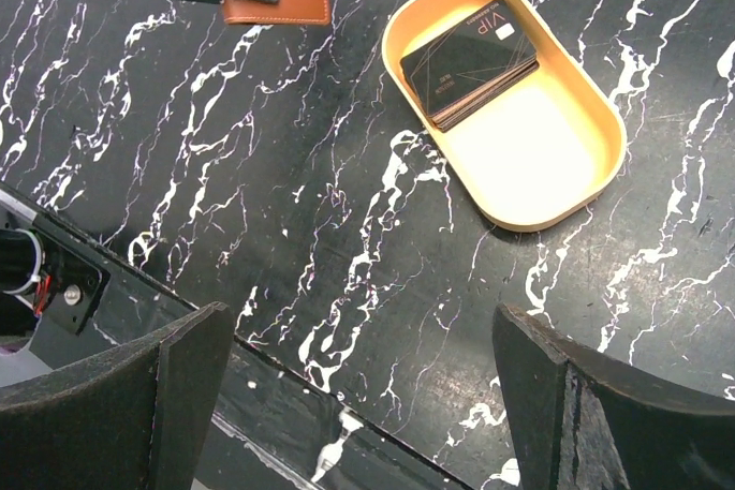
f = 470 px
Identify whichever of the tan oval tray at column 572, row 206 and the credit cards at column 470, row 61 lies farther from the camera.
The farther one is the credit cards.
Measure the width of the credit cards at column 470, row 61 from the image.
0.083 metres wide.
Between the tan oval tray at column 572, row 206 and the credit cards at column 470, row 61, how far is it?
approx 0.131 metres
